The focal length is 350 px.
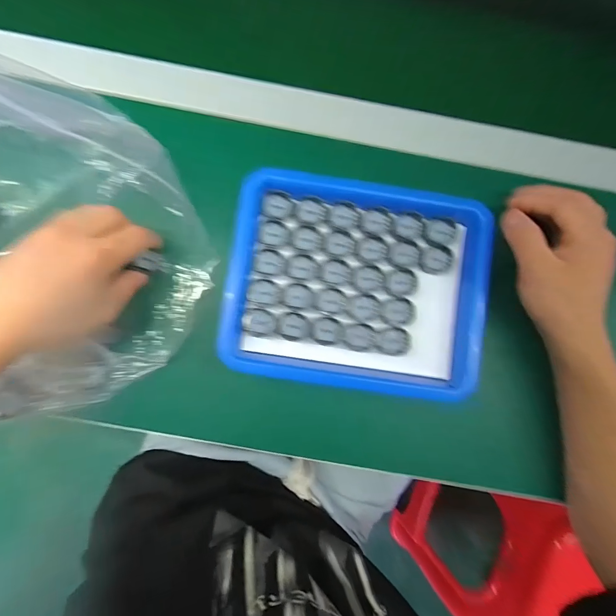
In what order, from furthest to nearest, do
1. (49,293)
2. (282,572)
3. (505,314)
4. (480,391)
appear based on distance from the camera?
(480,391)
(505,314)
(282,572)
(49,293)

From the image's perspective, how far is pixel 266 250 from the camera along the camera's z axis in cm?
30.8

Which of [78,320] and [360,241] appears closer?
[78,320]

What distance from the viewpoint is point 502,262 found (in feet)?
0.956

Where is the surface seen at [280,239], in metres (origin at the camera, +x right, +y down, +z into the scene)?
(-0.025, -0.061, 0.308)

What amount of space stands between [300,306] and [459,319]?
141mm

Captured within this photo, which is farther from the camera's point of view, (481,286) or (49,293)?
(481,286)

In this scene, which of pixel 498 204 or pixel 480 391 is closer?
pixel 498 204

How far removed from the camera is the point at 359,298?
1.007 feet

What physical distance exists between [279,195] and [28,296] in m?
0.197

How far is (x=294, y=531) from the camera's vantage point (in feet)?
1.168

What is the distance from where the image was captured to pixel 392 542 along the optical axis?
1005 mm

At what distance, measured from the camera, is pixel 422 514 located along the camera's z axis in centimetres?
87.3

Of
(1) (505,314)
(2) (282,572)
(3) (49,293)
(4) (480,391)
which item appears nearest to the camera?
(3) (49,293)

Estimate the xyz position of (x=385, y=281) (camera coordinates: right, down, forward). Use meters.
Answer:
(0.069, -0.024, 0.310)

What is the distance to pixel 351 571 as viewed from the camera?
299mm

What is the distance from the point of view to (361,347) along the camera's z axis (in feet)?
0.999

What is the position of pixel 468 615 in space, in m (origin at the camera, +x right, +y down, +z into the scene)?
(0.314, 0.601, 0.678)

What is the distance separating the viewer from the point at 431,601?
93.0cm

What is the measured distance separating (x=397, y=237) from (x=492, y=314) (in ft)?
0.403

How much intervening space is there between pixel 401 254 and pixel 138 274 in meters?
0.229

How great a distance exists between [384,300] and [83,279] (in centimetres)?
22.8

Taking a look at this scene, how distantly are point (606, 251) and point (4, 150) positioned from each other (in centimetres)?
51.6
